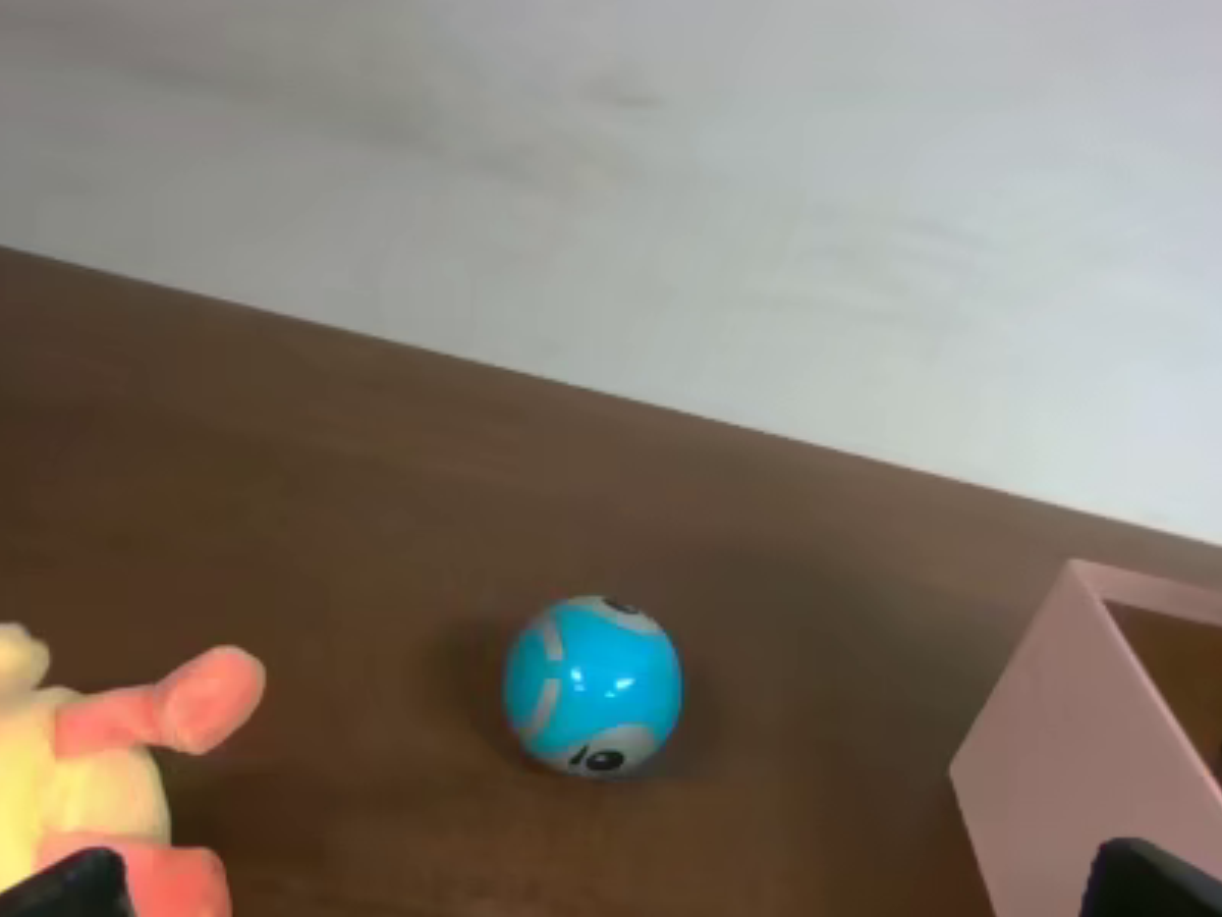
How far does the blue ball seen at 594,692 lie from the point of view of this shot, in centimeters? Approx. 31.0 centimeters.
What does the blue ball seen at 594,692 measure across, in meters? Approx. 0.056 meters.
